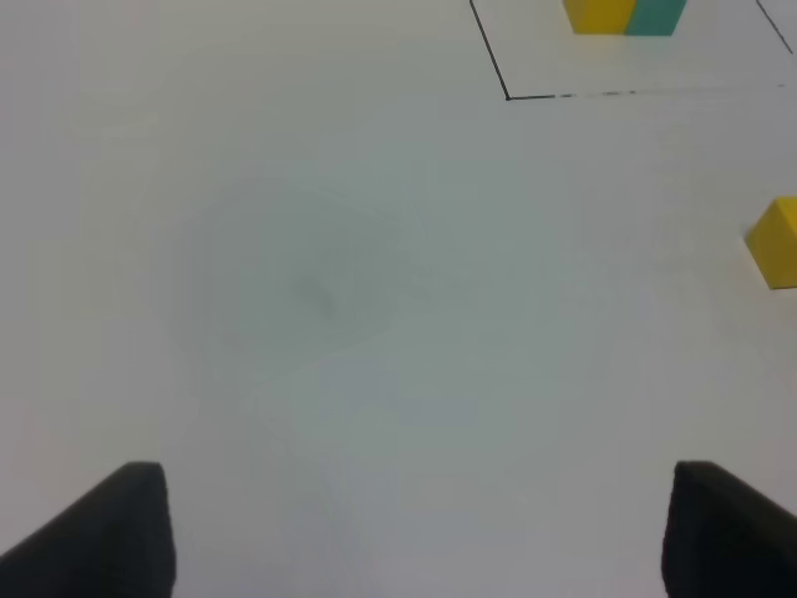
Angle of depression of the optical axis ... 56 degrees
